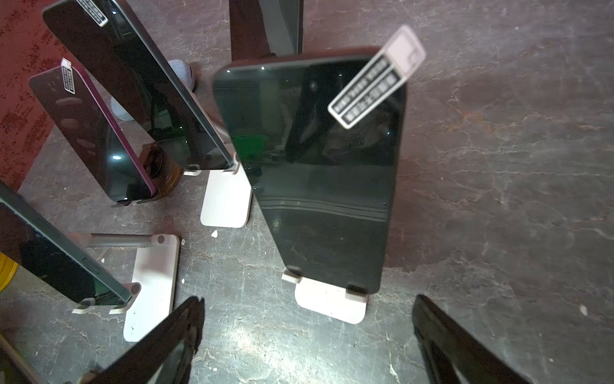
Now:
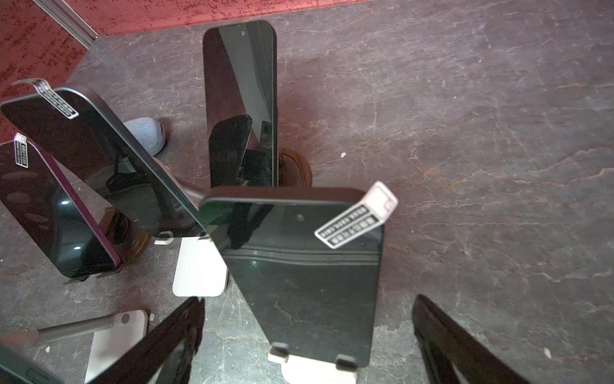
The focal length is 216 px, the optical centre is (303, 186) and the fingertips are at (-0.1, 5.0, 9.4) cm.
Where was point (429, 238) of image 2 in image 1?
[460, 185]
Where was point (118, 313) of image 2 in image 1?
[155, 234]
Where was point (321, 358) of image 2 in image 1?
[332, 282]
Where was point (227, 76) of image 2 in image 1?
[252, 11]
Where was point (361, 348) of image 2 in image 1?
[371, 275]
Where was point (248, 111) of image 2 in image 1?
[272, 49]
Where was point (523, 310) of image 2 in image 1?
[561, 265]
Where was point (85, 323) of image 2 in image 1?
[129, 237]
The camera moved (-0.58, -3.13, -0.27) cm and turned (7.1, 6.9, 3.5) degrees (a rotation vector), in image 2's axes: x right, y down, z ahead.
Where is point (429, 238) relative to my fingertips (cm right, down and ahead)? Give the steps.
In image 1: (460, 185)
Lens distortion: small, but non-square pixels can throw off triangulation
Depth by eye: about 21.2 cm
Right of the camera: about 12.4 cm
Down from the camera: about 4.8 cm
Offset = (right, down, depth) - fingertips = (12.4, 4.8, 21.2) - (-0.1, 5.0, 9.4) = (12.5, -0.2, 11.8) cm
Would closing now pinch that exact spot? no
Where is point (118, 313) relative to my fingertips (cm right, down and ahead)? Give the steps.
In image 1: (155, 234)
Lens distortion: small, but non-square pixels can throw off triangulation
Depth by eye: about 23.3 cm
Right of the camera: about -20.0 cm
Down from the camera: about 12.9 cm
Offset = (right, down, depth) - fingertips = (-20.0, 12.9, 23.3) - (-0.1, 5.0, 9.4) = (-19.9, 7.9, 13.9) cm
Would closing now pinch that exact spot? no
